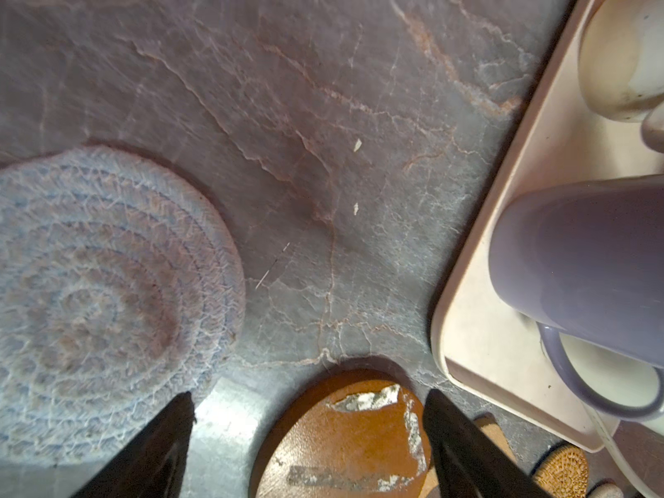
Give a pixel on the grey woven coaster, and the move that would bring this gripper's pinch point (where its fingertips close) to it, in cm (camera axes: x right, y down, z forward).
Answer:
(63, 301), offset (-8.9, -3.2, 0.0)

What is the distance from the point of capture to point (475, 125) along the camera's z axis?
17.5 cm

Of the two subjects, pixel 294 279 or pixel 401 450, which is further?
pixel 401 450

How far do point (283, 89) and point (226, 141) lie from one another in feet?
0.11

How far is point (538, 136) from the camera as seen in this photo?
198mm

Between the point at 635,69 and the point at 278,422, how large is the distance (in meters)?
0.28

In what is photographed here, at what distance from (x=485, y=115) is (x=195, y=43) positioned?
0.16 metres

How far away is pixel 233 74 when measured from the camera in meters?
0.11

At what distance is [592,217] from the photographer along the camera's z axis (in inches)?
5.82

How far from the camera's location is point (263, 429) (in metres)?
0.14

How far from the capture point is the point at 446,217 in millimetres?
175

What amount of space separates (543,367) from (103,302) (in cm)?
29.9

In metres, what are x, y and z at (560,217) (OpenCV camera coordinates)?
(0.122, -0.016, 0.162)

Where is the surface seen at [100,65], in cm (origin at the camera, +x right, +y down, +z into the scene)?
(-8.1, -6.0, 9.0)

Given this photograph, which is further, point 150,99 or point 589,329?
point 589,329

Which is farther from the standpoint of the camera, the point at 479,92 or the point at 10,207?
the point at 479,92

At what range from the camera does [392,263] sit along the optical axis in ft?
0.53

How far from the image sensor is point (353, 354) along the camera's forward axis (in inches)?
6.16
